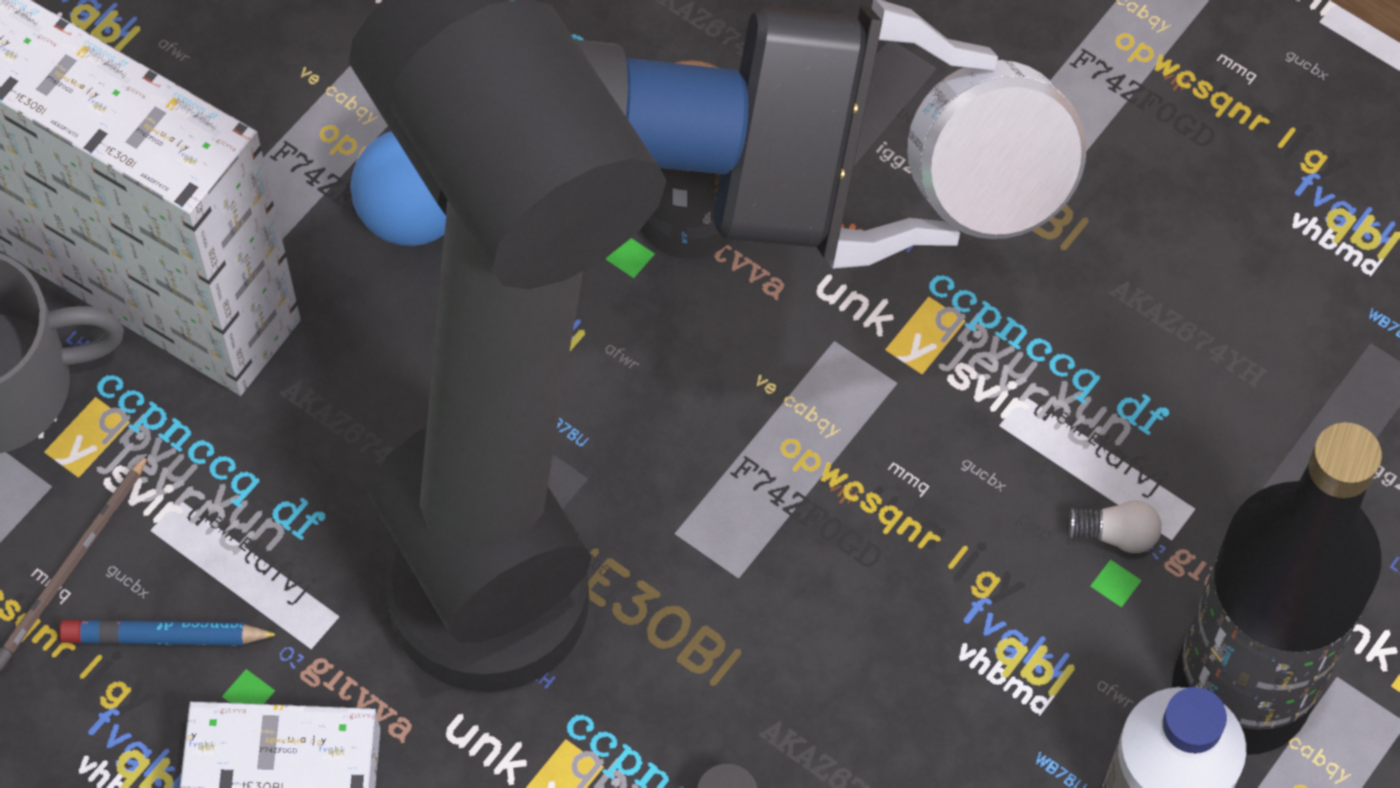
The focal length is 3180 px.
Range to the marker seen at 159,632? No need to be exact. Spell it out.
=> one hundred seventy-one centimetres
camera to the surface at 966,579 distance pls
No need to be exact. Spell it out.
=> one hundred seventy-four centimetres
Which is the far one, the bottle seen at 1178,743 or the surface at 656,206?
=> the bottle seen at 1178,743
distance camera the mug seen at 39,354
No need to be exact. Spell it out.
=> one hundred seventy-two centimetres
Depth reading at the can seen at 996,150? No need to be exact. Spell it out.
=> one hundred fifty-seven centimetres
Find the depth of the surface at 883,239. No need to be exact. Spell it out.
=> one hundred fifty-nine centimetres
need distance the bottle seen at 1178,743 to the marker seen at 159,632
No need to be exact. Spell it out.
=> fifty-five centimetres
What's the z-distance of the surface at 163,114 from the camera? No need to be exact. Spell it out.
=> one hundred sixty-two centimetres
